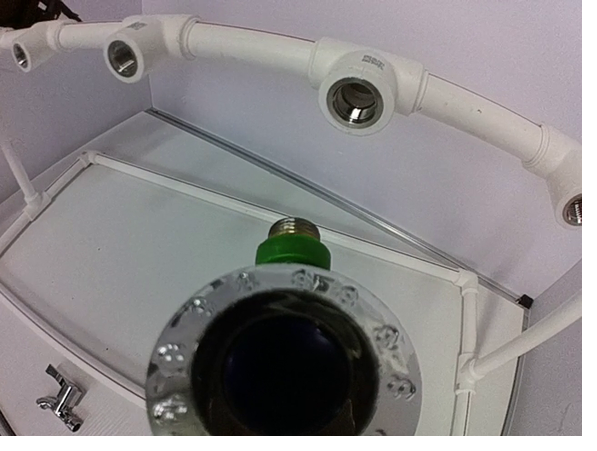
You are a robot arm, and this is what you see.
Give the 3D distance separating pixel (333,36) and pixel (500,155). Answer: Estimated: 346 mm.
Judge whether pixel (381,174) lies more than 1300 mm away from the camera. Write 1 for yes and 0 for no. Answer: 0
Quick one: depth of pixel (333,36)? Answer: Close to 472 mm.
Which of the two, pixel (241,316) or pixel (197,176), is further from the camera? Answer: Pixel (197,176) is further.
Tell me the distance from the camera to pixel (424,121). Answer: I'd estimate 476 mm.
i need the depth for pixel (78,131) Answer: About 693 mm from the camera.
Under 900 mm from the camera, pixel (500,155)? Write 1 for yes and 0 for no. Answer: 1
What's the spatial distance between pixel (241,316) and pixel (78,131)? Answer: They're about 865 mm apart.
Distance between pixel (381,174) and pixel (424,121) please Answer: 148 mm or so.
